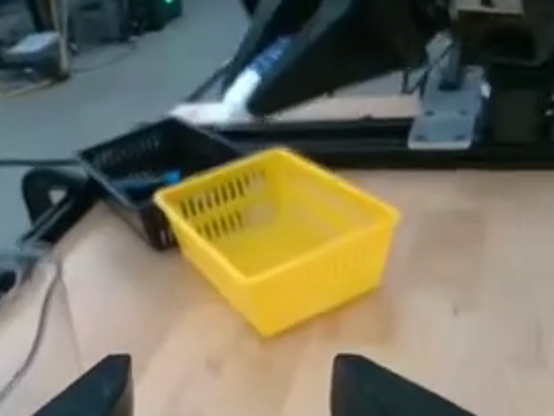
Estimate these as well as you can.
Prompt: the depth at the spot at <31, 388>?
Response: 39.9 cm.

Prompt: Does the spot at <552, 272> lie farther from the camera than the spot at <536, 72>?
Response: No.

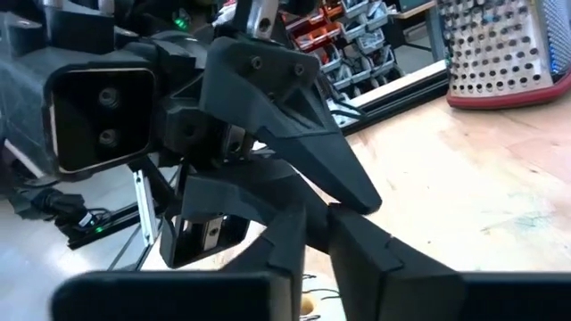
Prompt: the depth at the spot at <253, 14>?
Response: 12.2 cm.

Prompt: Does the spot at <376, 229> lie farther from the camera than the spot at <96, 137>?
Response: No.

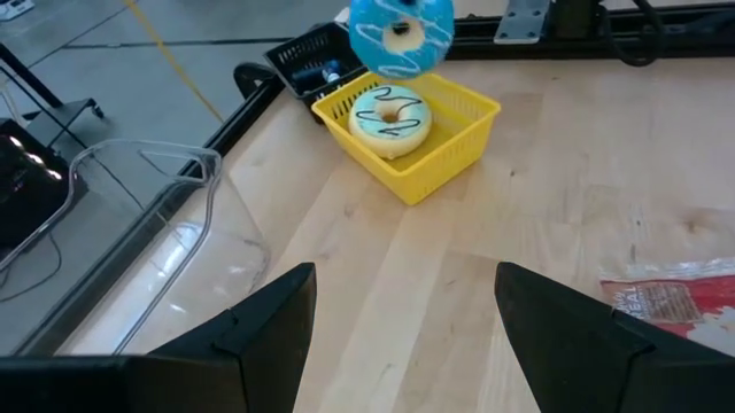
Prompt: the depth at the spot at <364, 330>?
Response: 27.2 cm.

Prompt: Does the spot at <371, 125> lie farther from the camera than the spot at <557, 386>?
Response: Yes.

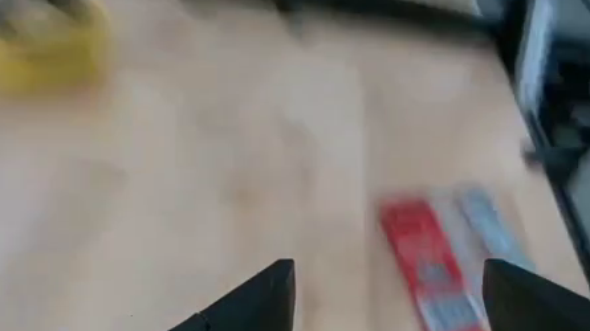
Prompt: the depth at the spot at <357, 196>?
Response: 35.2 cm.

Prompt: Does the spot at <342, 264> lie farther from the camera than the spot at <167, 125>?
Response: No.

